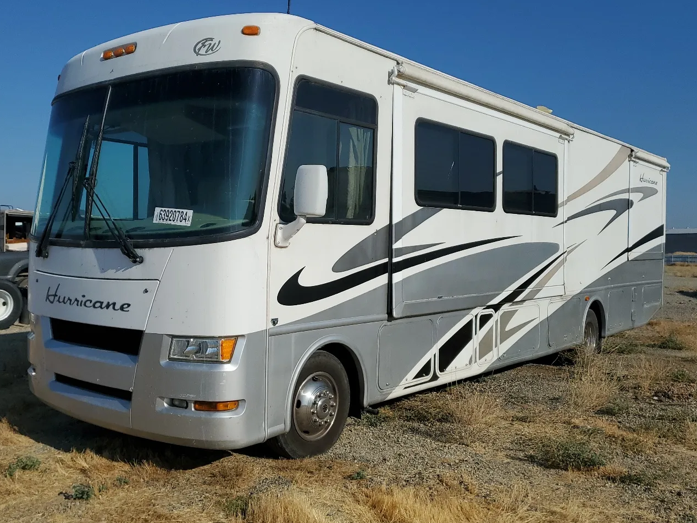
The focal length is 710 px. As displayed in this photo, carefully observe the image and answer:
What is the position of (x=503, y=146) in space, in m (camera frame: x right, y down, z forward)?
(1.63, -1.22, 7.57)

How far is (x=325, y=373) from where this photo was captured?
5.43 meters

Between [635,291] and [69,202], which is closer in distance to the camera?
[69,202]

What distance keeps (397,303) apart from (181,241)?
2.05 meters

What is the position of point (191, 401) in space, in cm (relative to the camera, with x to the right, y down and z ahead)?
(-101, 90, 457)

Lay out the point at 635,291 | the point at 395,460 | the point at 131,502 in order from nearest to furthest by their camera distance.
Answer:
the point at 131,502, the point at 395,460, the point at 635,291

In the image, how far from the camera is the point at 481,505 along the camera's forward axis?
14.7 feet

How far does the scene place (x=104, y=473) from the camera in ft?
16.4

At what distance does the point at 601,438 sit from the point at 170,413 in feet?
12.2

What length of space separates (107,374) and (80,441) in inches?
49.1

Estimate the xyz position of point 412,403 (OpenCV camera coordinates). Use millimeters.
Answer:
(653, 1449, 7332)

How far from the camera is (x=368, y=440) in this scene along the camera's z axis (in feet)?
19.6

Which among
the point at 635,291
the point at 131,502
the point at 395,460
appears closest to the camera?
the point at 131,502

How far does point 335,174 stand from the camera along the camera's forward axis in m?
5.38

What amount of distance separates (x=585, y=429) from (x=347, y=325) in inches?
101

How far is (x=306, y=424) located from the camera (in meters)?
5.28

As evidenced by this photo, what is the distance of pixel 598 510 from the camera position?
14.9ft

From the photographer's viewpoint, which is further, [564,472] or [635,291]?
[635,291]

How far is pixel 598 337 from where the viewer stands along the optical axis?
10.2 meters

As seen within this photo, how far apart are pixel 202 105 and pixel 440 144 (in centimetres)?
249

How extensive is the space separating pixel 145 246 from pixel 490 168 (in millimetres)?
3866

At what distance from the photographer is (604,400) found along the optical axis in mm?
7498

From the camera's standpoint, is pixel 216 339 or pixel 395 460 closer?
pixel 216 339
